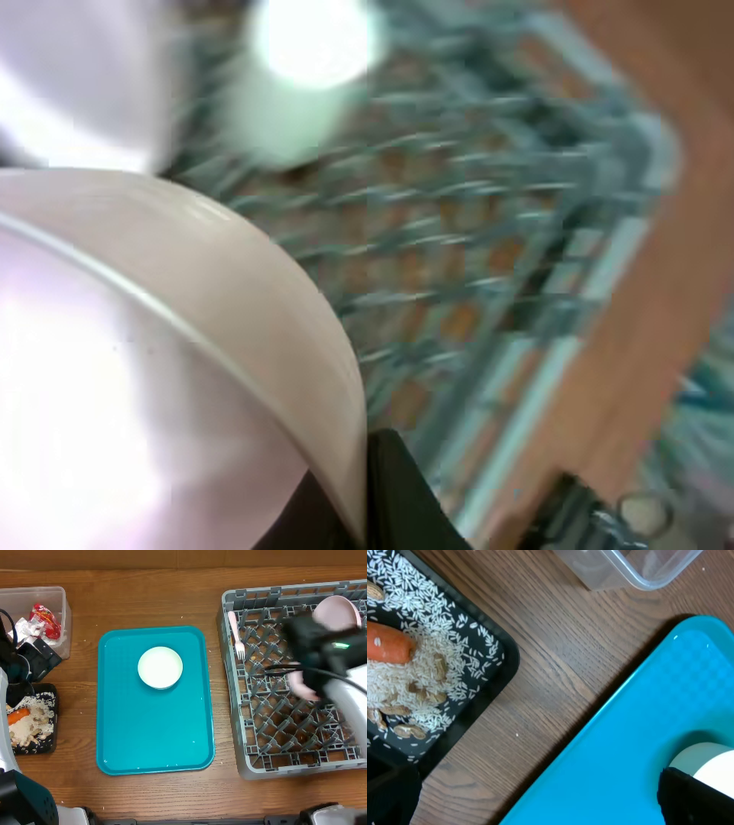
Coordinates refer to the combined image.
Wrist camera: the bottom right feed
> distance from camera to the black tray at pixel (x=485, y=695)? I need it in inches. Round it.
10
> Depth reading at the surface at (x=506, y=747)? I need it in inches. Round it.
11
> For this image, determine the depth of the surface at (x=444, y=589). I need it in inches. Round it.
9
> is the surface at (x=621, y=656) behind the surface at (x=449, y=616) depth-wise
Yes
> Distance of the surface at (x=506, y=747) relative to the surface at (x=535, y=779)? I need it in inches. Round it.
2
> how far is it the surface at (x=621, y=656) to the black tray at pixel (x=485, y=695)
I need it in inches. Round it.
6
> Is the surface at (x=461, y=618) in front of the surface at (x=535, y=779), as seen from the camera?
Yes
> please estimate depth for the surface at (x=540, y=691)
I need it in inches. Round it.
10
